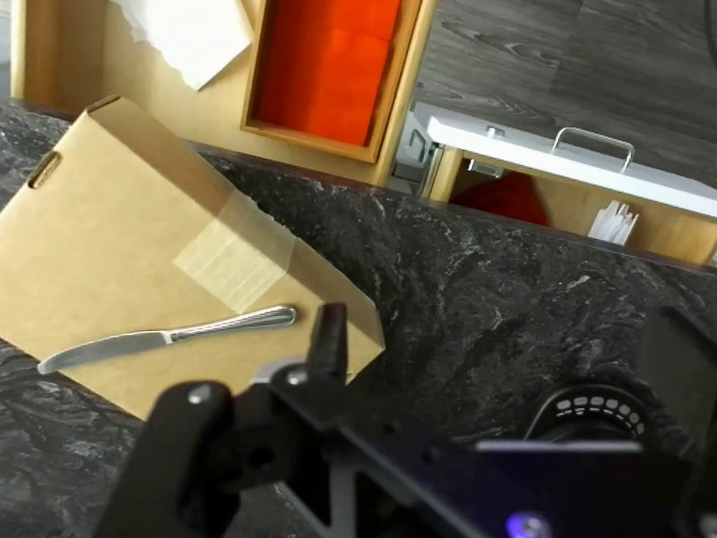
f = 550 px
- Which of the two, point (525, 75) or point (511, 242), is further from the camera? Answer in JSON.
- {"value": "point (525, 75)"}
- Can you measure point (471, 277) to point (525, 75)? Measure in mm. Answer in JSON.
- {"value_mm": 955}
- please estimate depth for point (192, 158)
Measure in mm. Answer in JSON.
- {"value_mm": 505}
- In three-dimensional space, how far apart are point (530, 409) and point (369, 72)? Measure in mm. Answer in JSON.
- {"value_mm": 451}
